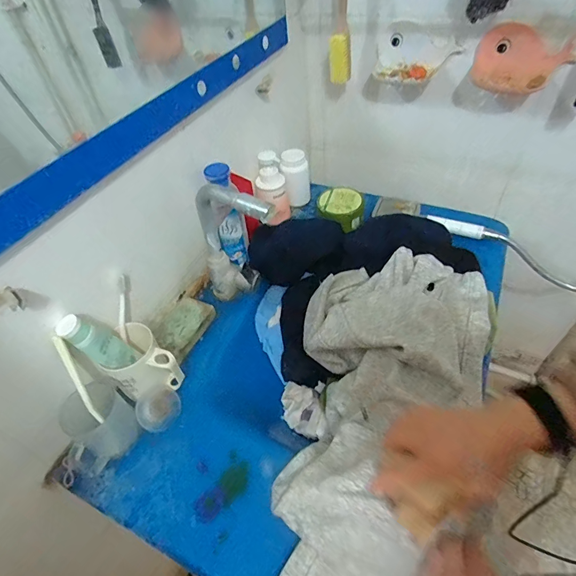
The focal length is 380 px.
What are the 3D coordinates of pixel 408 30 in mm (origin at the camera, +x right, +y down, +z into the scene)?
(221, -473, 695)

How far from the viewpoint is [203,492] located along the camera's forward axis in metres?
0.50

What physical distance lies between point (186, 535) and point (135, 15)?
1074 mm

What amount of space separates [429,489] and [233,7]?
912 millimetres

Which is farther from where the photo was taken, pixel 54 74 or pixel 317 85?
pixel 54 74

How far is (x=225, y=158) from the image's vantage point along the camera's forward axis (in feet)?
2.36

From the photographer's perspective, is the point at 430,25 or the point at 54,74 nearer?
the point at 430,25

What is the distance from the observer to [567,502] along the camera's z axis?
1.07m

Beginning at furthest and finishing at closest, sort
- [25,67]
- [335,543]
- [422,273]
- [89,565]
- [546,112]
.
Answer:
[25,67], [89,565], [546,112], [422,273], [335,543]

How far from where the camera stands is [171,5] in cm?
85.1

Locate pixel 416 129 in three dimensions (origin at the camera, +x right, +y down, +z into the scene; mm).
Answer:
(290, -356, 850)

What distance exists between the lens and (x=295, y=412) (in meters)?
0.63

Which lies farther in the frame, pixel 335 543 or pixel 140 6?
pixel 140 6

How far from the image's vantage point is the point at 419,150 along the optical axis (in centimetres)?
89.1

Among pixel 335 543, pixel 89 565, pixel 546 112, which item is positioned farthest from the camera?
pixel 89 565

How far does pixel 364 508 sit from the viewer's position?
1.429 ft

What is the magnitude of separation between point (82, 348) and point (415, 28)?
76.5 cm

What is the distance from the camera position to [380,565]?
1.306 ft

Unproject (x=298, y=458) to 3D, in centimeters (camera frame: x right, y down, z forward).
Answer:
(1.4, 22.5, 49.8)

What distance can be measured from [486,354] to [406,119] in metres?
0.54

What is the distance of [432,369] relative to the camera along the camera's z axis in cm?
51.7

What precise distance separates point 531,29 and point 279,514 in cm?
81.7

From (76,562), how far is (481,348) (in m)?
1.10
